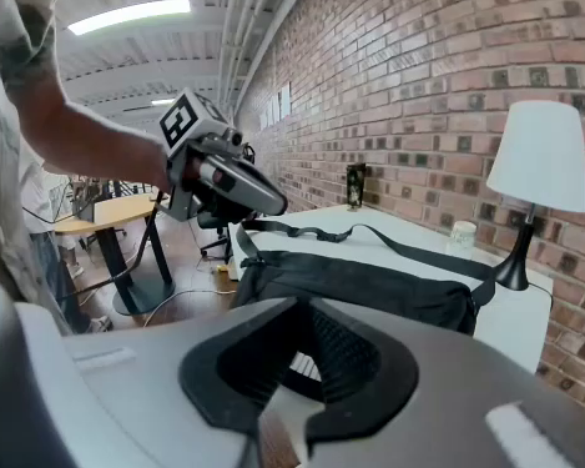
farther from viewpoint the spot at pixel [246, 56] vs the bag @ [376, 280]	The spot at pixel [246, 56].
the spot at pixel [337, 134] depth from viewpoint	91.8 cm.
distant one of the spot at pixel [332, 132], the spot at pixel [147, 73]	The spot at pixel [147, 73].
